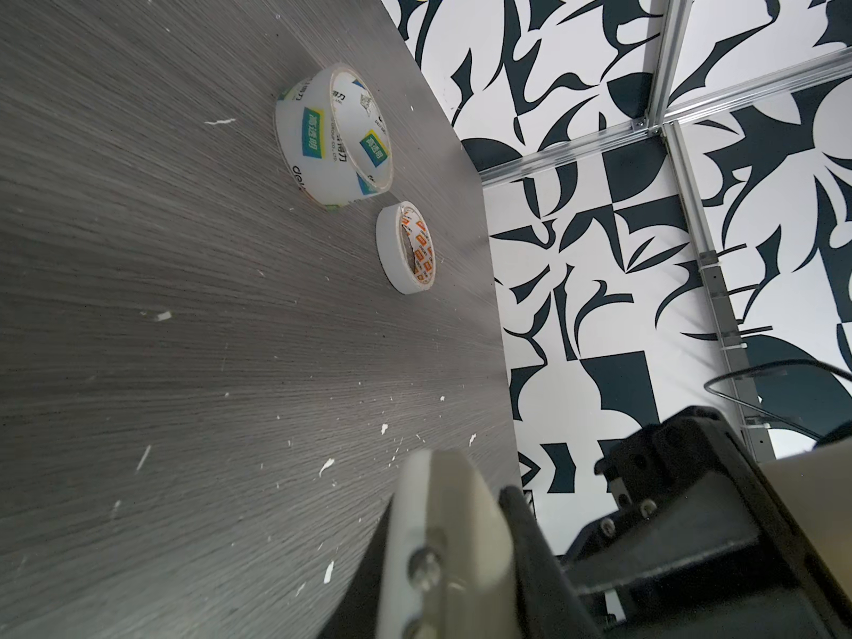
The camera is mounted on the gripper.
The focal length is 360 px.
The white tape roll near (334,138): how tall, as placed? approx. 49 millimetres
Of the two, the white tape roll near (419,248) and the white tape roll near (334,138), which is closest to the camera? the white tape roll near (334,138)
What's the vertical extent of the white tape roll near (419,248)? approx. 25 millimetres
